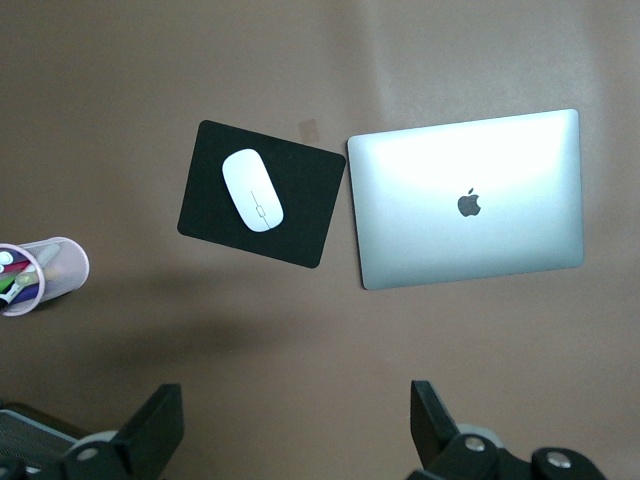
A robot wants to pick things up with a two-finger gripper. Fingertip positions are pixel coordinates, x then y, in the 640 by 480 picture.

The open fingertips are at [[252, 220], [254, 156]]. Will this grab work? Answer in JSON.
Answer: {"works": false, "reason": "too_narrow"}

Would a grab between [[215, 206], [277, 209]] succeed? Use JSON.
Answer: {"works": false, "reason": "finger_hits_object"}

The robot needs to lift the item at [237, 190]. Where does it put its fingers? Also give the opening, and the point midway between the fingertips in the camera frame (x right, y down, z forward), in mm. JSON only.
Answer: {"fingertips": [[229, 202], [280, 180]], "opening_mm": 76, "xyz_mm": [-93, -72, 527]}

